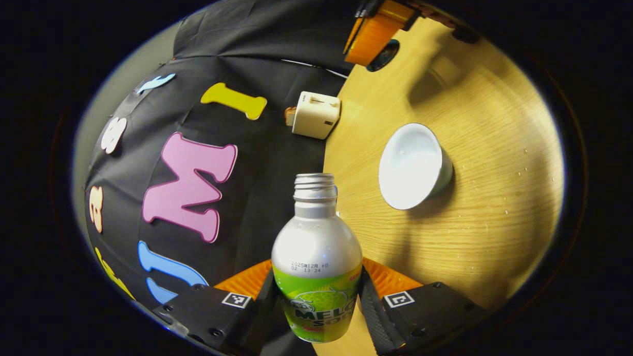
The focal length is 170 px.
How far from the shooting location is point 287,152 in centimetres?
59.6

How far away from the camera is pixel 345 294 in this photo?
0.078 metres

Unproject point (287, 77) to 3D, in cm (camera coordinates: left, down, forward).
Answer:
(14.3, -56.3, 65.7)

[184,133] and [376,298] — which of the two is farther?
[184,133]

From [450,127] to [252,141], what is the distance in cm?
57.0

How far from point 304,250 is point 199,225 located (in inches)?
17.83

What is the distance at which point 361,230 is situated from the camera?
28.7cm

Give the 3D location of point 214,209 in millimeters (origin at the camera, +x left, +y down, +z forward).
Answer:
(301, 103, 409)

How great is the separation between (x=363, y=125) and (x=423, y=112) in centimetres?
20.4

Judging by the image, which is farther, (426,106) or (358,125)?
(358,125)

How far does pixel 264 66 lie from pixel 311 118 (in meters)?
0.460

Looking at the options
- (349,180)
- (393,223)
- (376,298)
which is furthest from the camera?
(349,180)

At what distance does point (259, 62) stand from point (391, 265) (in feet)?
3.202

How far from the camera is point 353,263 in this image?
85mm

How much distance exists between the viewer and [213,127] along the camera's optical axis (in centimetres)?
49.4

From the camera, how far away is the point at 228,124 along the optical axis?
52.4 cm

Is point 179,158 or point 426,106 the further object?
point 179,158

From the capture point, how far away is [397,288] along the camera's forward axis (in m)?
0.071

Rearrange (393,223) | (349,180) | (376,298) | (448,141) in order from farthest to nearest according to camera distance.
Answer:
1. (349,180)
2. (393,223)
3. (448,141)
4. (376,298)

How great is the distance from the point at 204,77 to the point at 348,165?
2.659 ft

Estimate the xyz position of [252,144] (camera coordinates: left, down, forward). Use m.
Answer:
(0.227, -0.136, 0.542)

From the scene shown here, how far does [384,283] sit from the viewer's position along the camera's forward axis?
80mm

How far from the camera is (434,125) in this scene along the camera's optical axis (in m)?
0.165
